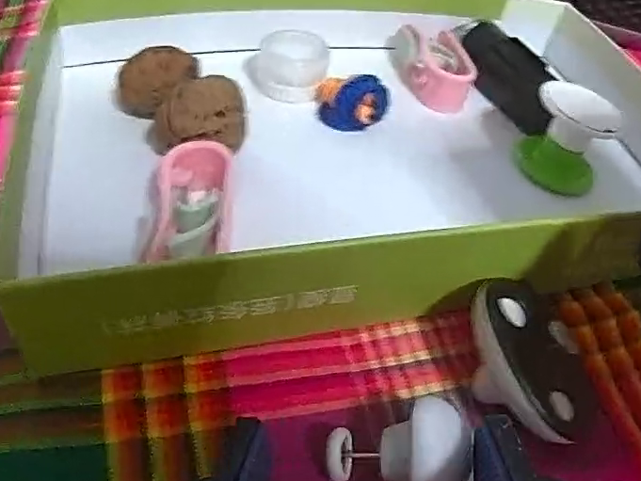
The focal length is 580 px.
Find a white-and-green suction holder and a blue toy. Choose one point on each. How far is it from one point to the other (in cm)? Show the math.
White-and-green suction holder: at (560, 135), depth ≈ 19.7 cm
Blue toy: at (355, 104), depth ≈ 19.8 cm
Difference across the image ≈ 7.5 cm
Depth difference = 19.8 - 19.7 = 0.1 cm
Straight-line distance = sqrt(difference across the image^2 + depth difference^2) = sqrt(7.5^2 + 0.1^2) = 7.5 cm
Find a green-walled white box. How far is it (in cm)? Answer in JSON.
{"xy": [278, 295], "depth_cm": 12.9}
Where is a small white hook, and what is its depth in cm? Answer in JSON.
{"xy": [424, 464], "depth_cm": 11.1}
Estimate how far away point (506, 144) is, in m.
0.222
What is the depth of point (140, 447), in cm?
12.1
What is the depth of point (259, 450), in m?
0.109
